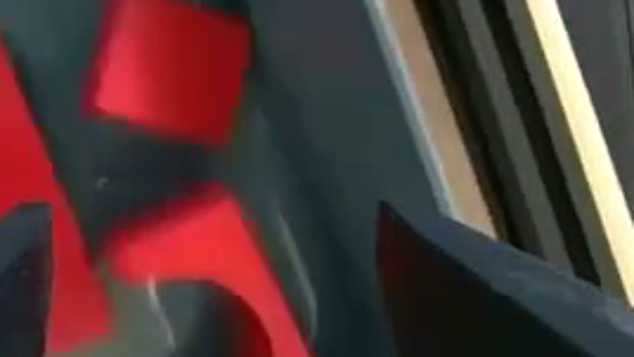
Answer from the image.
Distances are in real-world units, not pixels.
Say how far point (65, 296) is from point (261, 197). Approximately 5.5 cm.
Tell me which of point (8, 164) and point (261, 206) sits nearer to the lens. Point (8, 164).
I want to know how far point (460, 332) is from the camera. Approximately 9.3 cm.
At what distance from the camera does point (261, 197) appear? Approximately 19.8 cm.
